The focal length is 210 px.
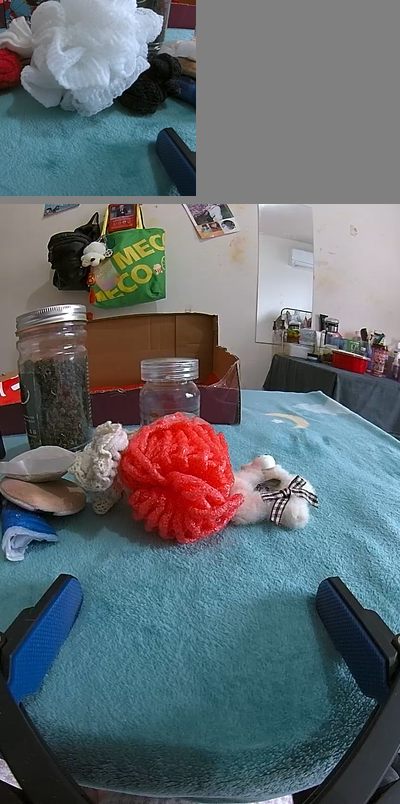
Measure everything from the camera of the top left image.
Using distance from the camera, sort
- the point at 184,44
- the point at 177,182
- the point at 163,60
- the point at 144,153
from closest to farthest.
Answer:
the point at 177,182 → the point at 144,153 → the point at 163,60 → the point at 184,44

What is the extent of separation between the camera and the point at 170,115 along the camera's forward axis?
0.462 feet

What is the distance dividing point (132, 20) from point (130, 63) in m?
0.024

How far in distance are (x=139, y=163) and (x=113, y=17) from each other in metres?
0.078

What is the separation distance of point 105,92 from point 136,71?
0.077 ft

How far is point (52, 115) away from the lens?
132 millimetres

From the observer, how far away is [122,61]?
104 mm

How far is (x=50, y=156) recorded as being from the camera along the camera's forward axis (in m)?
0.106

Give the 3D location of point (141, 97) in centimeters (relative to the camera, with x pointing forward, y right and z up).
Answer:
(13.6, 2.9, 0.0)

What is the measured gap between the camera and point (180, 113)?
0.143 metres

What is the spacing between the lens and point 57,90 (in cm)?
11.4

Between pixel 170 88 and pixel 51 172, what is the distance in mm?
94

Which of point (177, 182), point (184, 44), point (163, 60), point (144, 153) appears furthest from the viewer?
point (184, 44)

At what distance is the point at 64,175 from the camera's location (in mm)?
97

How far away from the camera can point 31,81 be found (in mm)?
111

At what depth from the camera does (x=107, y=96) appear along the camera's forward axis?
11.3 centimetres

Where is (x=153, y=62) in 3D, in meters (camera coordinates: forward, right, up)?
(0.134, 0.037, 0.023)

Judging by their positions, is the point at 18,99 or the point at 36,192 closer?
the point at 36,192

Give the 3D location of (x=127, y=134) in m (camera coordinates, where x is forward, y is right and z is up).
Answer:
(0.124, 0.018, -0.022)

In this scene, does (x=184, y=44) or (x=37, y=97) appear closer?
(x=37, y=97)

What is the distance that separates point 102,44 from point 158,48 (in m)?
0.132

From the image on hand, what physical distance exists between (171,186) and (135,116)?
56mm

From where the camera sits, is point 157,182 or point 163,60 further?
point 163,60
